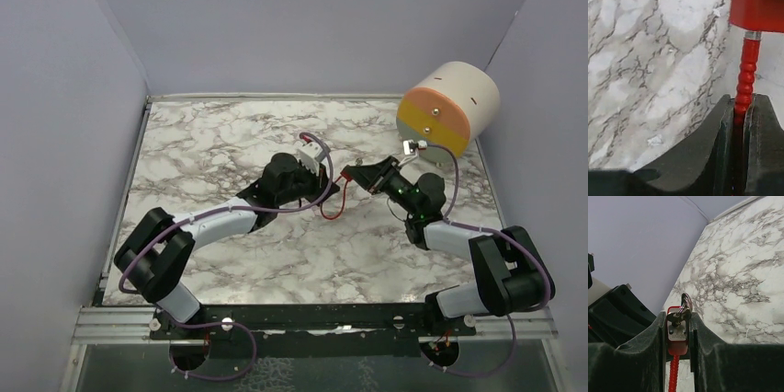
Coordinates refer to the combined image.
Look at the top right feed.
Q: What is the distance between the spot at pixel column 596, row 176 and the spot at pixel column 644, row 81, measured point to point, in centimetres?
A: That's roughly 26.6cm.
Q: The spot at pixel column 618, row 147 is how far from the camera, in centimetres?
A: The camera is 28.6cm from the spot at pixel column 618, row 147.
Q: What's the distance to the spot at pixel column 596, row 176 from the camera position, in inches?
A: Looks like 1.5in.
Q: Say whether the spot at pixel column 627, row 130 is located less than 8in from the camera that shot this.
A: No
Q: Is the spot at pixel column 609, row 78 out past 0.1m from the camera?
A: Yes
